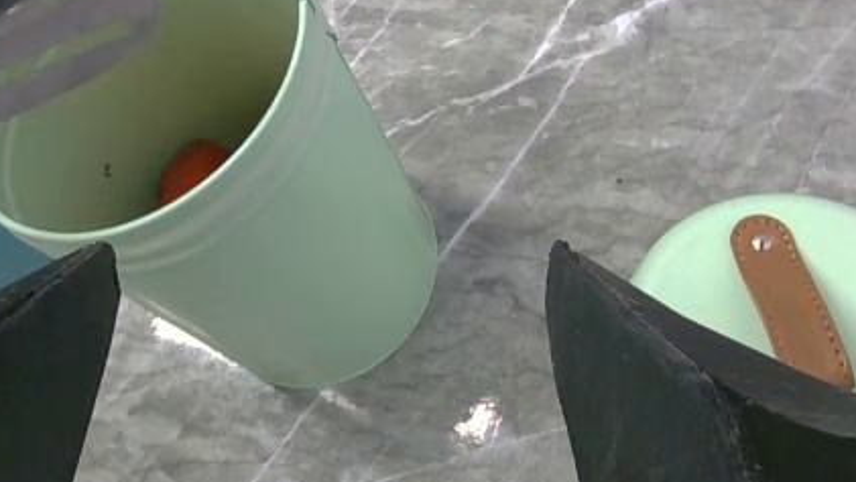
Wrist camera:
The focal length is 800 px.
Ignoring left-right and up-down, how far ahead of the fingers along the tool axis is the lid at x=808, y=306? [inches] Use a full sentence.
The forward offset of the lid at x=808, y=306 from the gripper's fingertips along the gripper's axis is 1.7 in.
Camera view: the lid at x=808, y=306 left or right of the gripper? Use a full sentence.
The lateral correction needed for the lid at x=808, y=306 is to the right.
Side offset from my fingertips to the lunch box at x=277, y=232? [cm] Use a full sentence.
Laterally, the lunch box at x=277, y=232 lies away from the gripper tips by 1.6 cm left.
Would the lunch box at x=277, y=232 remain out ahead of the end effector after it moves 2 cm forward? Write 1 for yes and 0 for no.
1
